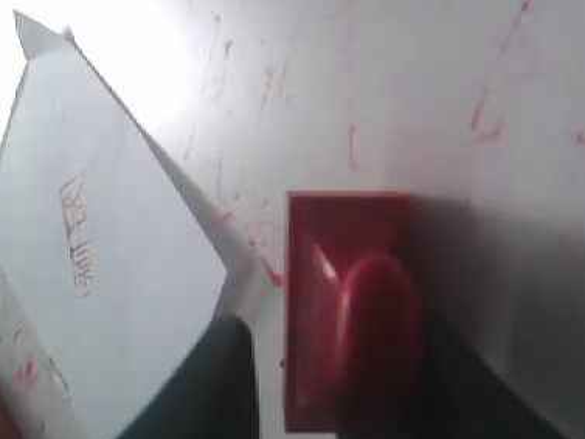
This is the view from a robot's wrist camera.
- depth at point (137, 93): 22 cm
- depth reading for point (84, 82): 25 cm
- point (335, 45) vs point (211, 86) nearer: Point (335, 45)
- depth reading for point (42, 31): 27 cm
